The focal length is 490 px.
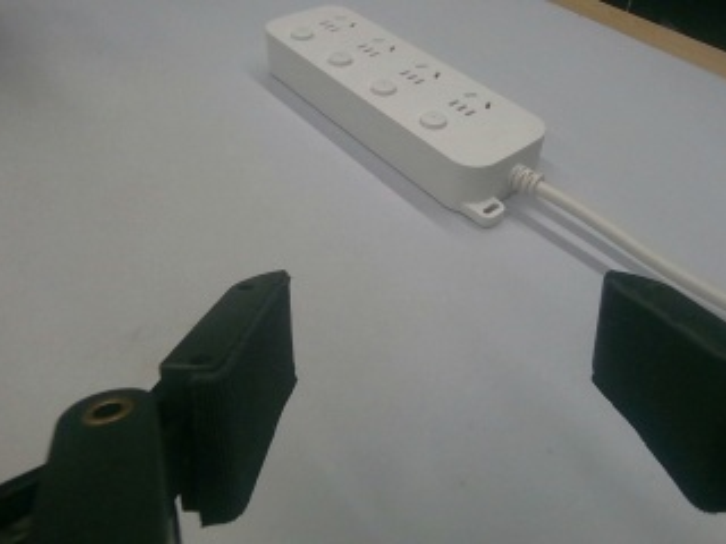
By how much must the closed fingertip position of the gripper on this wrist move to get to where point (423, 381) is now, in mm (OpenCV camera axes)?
(9, 38, 86)

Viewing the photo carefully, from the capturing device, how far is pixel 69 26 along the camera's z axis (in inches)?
15.67

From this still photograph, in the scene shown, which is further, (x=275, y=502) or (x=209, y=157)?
(x=209, y=157)

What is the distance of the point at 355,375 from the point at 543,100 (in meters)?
0.250

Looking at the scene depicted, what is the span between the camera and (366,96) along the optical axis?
280 millimetres

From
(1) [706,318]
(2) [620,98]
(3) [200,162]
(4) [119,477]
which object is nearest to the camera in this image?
(4) [119,477]

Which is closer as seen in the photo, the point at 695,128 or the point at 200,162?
the point at 200,162

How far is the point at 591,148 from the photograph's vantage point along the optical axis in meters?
0.304

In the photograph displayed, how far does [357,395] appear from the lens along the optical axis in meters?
0.194

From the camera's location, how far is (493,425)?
0.609 feet

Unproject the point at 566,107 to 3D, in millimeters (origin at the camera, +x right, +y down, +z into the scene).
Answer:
(141, -114, 334)

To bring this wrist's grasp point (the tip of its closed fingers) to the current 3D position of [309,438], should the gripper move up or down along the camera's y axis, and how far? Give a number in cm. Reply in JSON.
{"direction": "down", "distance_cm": 5.5}

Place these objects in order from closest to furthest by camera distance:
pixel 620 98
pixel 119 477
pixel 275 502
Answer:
pixel 119 477 < pixel 275 502 < pixel 620 98

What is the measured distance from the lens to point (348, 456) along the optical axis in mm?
178

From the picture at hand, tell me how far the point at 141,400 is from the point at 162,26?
422 millimetres

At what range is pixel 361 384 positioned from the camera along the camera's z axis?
0.197 metres

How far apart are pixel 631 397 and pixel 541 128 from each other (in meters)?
0.208

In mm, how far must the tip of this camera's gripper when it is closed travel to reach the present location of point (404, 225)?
148

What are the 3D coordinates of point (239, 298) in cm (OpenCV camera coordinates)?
(-2.1, 0.5, 8.7)

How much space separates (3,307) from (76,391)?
60mm

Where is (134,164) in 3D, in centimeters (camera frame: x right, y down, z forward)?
(-12.9, -6.1, 28.6)

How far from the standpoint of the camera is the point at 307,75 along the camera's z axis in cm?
31.4

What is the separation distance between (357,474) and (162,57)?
0.334 meters

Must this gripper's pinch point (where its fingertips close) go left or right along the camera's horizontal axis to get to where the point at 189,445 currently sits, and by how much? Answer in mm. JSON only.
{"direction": "left", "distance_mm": 38}

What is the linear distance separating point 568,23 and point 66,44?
408 mm

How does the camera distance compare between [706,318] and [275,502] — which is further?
[275,502]

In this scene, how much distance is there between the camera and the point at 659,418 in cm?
8.0
